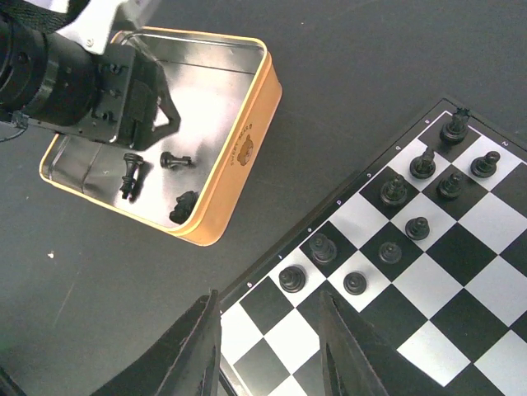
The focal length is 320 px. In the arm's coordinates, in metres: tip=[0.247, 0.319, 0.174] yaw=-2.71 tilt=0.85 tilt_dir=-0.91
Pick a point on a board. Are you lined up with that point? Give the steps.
Board: pixel (447, 305)
Where the gripper would land if it went straight down: (323, 317)
Offset right in the image ≈ 0.083 m
Offset up in the image ≈ 0.007 m
Image right, in the arm's axes = (cos(yaw), sin(yaw)) = (cos(-2.71), sin(-2.71)) = (-0.908, -0.418)
Image up, in the arm's axes = (-sin(yaw), cos(yaw)) = (0.418, -0.908)
Move = offset right × image right + offset up × image up = 0.083 × (-0.908, -0.418) + 0.007 × (0.418, -0.908) = (-0.072, -0.041) m
Goal = tip + move = (0.247, 0.319) + (-0.072, -0.041) = (0.175, 0.278) m
Distance to move = √((-0.072)² + (-0.041)²) = 0.083 m
Lined up (within 0.02 m)? 0.083 ≥ 0.02, so no
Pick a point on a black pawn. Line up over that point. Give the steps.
Black pawn: pixel (483, 167)
Where the gripper would land if it went straight down: (323, 317)
Offset right in the image ≈ 0.121 m
Offset up in the image ≈ 0.097 m
Image right, in the arm's axes = (cos(yaw), sin(yaw)) = (cos(-2.71), sin(-2.71)) = (-0.908, -0.418)
Image up, in the arm's axes = (-sin(yaw), cos(yaw)) = (0.418, -0.908)
Move = offset right × image right + offset up × image up = 0.121 × (-0.908, -0.418) + 0.097 × (0.418, -0.908) = (-0.069, -0.139) m
Goal = tip + move = (0.247, 0.319) + (-0.069, -0.139) = (0.178, 0.180) m
Distance to move = √((-0.069)² + (-0.139)²) = 0.155 m
Lined up to begin with (within 0.02 m)? 0.155 ≥ 0.02, so no
